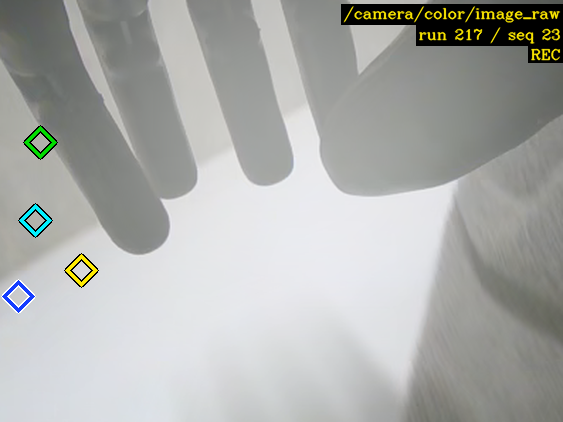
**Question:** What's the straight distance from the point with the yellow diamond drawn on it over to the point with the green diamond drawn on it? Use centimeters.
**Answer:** Close to 19.0 centimetres.

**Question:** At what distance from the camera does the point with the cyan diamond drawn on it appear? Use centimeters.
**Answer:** It's about 69.5 centimetres away.

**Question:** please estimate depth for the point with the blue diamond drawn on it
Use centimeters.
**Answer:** 60.6 centimetres or so.

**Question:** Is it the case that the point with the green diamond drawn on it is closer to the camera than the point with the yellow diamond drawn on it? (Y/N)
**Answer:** N.

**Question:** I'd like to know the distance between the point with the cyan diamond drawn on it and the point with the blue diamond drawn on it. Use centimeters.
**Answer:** About 12.3 centimetres apart.

